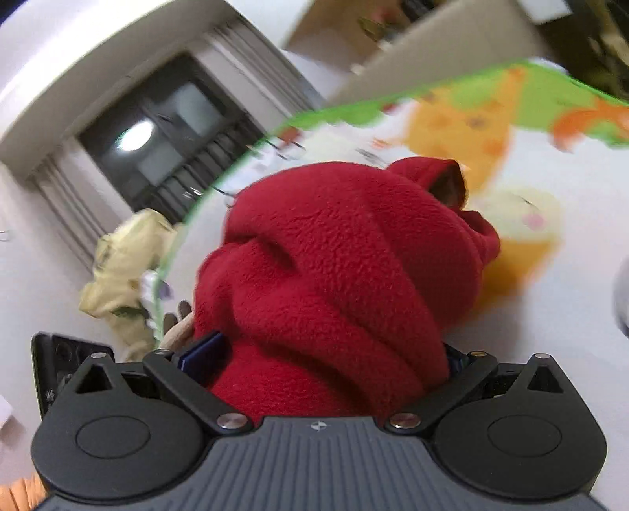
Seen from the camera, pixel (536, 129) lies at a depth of 33 centimeters.
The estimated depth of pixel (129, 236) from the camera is 93 centimeters.
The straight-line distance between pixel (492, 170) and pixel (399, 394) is 39 centimeters.
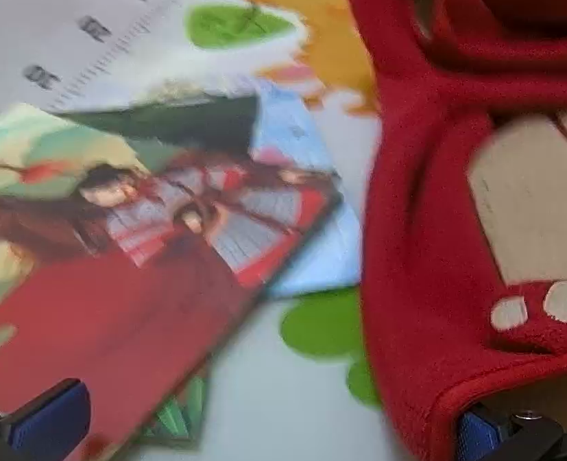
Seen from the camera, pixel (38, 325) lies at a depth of 19 centimeters.
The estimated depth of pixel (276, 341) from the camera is 19 centimeters.
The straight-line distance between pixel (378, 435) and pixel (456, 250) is 9 centimeters.
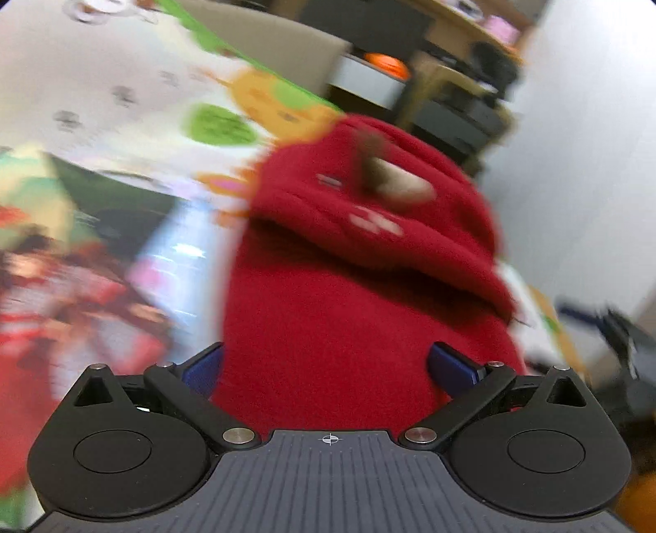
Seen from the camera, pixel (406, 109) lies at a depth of 94 centimeters.
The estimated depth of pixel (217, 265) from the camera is 23 centimeters.
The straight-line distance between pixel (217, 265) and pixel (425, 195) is 16 centimeters.
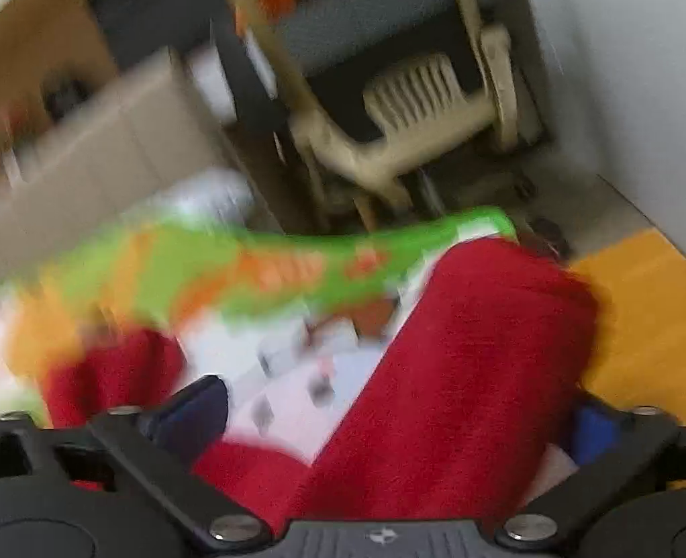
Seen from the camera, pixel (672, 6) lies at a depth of 54 centimeters.
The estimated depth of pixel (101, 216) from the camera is 134 centimeters.
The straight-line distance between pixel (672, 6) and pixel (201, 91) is 112 centimeters.
